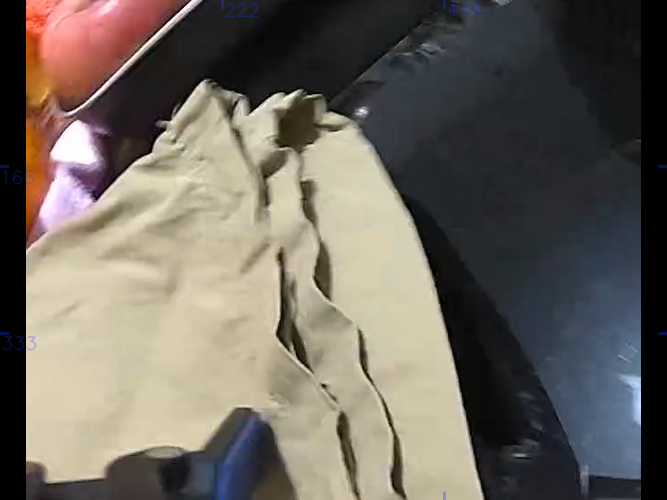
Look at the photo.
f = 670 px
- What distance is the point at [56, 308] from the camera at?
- Its depth is about 23.9 cm.
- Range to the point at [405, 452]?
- It's roughly 12.7 cm from the lens.
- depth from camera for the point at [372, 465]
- Approximately 12.7 cm.
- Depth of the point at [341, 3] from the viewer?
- I'd say 30.3 cm.
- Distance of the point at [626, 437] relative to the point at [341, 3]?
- Estimated: 23.3 cm.
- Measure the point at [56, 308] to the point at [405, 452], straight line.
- Looks like 16.4 cm.
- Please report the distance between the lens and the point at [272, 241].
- Roughly 17.0 cm from the viewpoint.
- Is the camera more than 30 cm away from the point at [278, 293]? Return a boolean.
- false
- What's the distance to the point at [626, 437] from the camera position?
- I'd estimate 15.1 cm.
